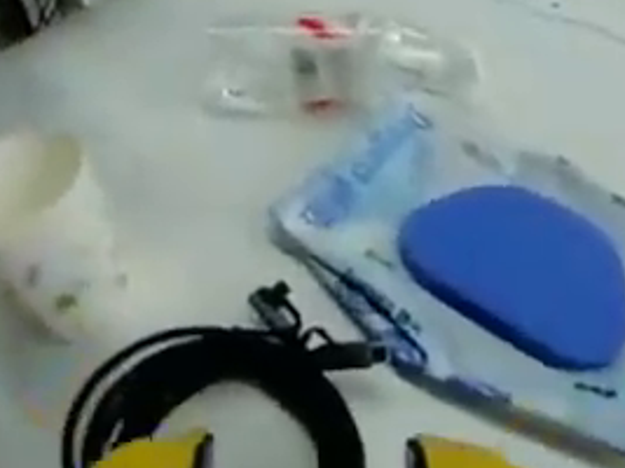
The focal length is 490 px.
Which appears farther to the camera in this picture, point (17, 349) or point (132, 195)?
point (132, 195)

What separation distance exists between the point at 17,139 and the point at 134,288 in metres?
0.090

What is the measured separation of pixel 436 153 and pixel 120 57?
320mm

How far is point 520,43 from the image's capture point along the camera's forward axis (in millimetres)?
348

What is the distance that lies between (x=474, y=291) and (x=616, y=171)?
0.133 metres

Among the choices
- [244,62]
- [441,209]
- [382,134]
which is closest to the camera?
[441,209]

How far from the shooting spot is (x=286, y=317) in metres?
0.195

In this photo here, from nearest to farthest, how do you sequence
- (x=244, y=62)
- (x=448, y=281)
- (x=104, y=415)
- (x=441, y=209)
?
(x=104, y=415) → (x=448, y=281) → (x=441, y=209) → (x=244, y=62)

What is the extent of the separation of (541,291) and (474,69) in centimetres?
14.9

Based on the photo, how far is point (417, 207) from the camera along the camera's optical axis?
0.742ft

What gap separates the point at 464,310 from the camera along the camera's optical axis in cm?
19.0

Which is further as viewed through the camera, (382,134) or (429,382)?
(382,134)

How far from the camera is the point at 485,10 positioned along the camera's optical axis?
0.394 metres

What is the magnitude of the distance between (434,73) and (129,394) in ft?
0.771

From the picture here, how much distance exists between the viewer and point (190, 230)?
24.8 cm

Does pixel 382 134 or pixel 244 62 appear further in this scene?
pixel 244 62

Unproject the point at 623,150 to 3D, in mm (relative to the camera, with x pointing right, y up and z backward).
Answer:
(189, 49, -251)

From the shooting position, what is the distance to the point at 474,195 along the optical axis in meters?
0.223

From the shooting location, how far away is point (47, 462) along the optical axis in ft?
0.546

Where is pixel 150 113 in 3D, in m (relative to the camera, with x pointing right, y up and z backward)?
(-0.116, 0.087, -0.334)

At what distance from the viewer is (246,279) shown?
0.222 meters

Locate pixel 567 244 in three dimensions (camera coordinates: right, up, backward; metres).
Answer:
(0.113, -0.005, -0.197)

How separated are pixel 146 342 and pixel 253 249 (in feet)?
0.232
